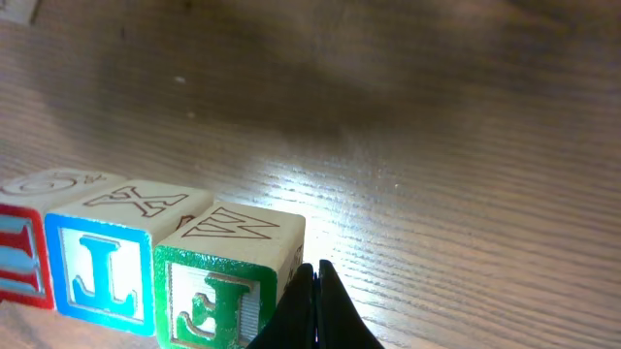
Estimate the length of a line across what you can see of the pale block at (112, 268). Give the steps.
Physical size ≈ 5.1 cm
Edge pixels: (98, 323), (137, 180)
Size in pixels = √((137 − 98)² + (323 − 180)²) = 148 px
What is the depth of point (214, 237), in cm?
9.5
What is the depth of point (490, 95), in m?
0.133
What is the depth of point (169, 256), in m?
0.089
